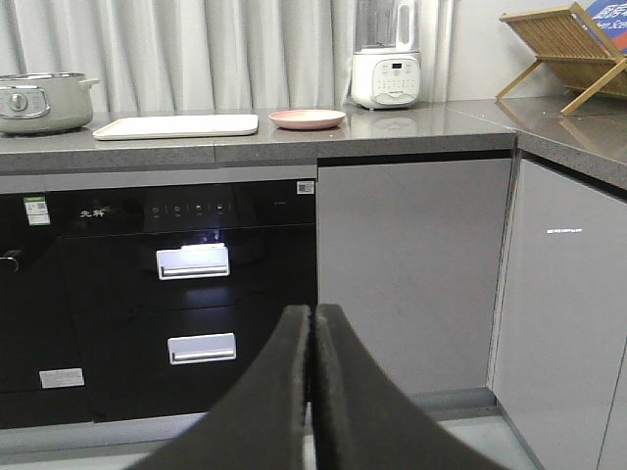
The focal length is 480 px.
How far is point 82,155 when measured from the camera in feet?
3.396

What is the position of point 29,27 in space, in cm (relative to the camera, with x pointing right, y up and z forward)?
(-85.6, 58.3, 148.0)

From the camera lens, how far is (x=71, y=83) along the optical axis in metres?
1.256

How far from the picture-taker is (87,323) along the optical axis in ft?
3.856

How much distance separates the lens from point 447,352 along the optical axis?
50.21 inches

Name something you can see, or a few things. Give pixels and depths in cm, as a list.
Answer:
- white blender (386, 69): 143.0 cm
- drawers (197, 305): 118.5 cm

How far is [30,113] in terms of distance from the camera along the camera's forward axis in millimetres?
1178

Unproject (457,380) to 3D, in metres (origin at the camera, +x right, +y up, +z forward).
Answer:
(0.389, -0.434, 1.317)

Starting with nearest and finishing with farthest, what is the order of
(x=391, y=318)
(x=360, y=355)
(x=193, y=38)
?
(x=360, y=355) < (x=391, y=318) < (x=193, y=38)

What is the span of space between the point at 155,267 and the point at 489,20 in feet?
4.279

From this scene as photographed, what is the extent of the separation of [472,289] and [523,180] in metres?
0.293

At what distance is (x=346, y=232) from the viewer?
3.813 ft

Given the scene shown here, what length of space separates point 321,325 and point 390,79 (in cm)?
142.6

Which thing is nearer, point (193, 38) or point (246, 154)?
point (246, 154)

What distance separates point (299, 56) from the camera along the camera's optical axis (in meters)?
1.598

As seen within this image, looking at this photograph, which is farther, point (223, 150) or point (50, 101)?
point (50, 101)

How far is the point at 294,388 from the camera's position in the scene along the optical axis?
0.078 m

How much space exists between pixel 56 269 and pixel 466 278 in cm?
96.3
